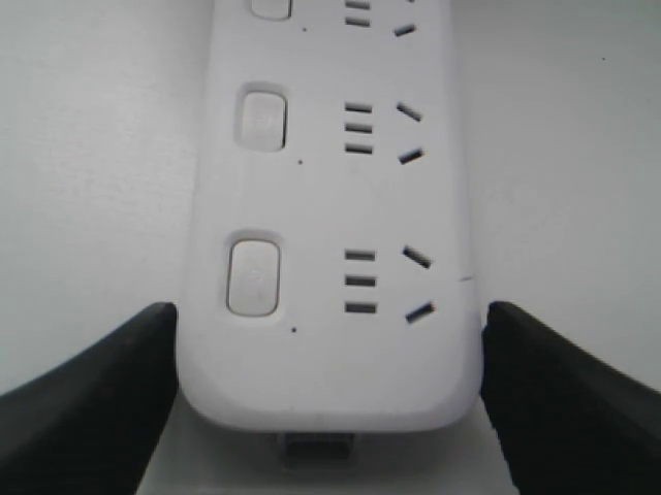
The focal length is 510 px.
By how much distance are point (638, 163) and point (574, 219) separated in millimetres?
36

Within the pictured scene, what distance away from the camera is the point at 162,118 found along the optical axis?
15.7cm

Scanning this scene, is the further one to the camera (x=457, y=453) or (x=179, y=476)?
(x=457, y=453)

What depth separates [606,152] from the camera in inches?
7.07

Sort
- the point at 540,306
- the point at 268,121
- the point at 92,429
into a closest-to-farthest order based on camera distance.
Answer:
the point at 92,429 → the point at 268,121 → the point at 540,306

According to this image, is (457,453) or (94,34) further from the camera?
(94,34)

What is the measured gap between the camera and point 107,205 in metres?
0.145

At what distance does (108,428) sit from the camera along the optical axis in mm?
66

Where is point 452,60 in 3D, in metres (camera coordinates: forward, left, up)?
(0.149, -0.036, 0.048)

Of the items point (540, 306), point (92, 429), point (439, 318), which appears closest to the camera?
point (92, 429)

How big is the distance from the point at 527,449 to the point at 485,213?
10.5cm

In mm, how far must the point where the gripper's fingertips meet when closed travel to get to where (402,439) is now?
34

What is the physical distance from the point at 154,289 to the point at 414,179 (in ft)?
0.248

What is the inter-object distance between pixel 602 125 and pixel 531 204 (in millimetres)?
46

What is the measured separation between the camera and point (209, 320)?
0.354 ft

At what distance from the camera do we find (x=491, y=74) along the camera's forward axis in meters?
0.183

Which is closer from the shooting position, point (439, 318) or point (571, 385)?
point (571, 385)

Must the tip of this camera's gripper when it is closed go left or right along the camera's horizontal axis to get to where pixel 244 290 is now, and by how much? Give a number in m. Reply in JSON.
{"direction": "left", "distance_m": 0.021}

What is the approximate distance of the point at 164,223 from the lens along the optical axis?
0.146 m

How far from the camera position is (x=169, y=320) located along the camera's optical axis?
114 mm

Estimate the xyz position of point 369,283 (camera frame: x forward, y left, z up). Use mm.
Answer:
(120, -10, -14)

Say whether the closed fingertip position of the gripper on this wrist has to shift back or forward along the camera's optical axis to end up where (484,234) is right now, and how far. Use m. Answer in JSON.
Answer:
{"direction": "forward", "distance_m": 0.041}

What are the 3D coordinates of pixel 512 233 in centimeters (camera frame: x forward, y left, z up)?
(16.2, -5.9, -0.3)

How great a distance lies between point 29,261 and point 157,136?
0.161ft

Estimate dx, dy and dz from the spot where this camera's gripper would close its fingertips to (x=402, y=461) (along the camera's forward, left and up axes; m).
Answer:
(0.013, -0.017, -0.030)

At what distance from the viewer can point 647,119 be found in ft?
0.616

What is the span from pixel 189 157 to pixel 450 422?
103 millimetres
